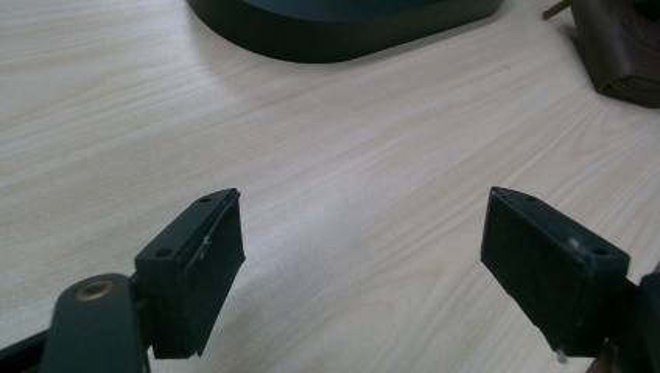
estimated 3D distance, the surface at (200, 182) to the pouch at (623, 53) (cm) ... 31.7
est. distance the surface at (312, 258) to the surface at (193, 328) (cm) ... 8.2
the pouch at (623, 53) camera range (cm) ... 25.6
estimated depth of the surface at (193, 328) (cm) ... 6.8
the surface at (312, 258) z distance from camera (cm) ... 14.7
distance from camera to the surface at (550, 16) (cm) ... 30.3
